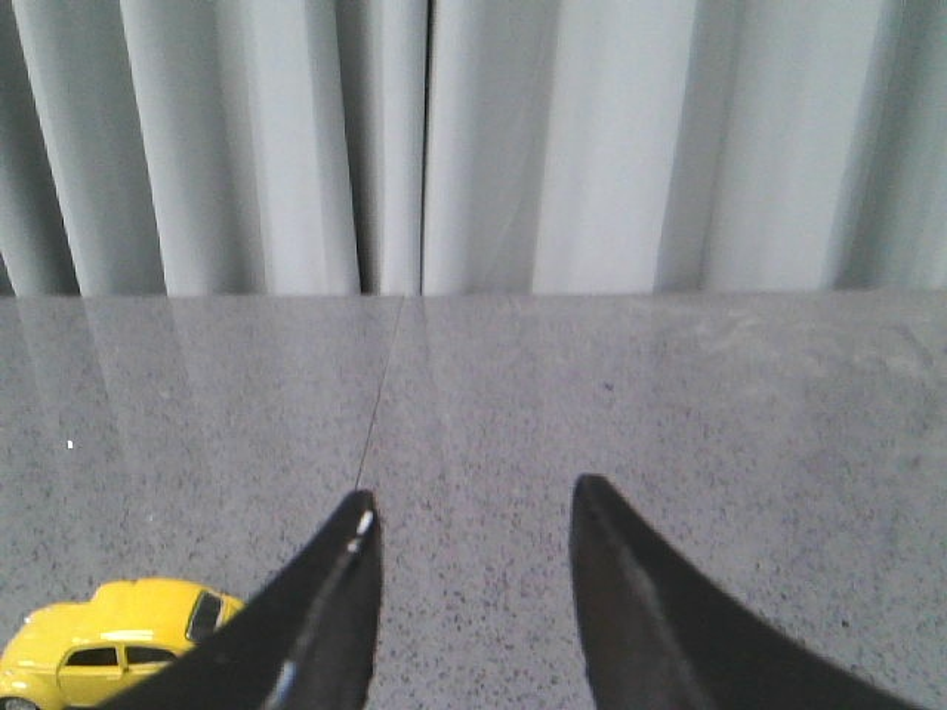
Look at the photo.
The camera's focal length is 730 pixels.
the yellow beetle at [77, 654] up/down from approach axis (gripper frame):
Down: 14.6 centimetres.
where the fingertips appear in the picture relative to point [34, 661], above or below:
Above.
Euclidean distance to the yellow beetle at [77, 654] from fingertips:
24.9 centimetres.
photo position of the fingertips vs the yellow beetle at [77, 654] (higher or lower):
Higher.
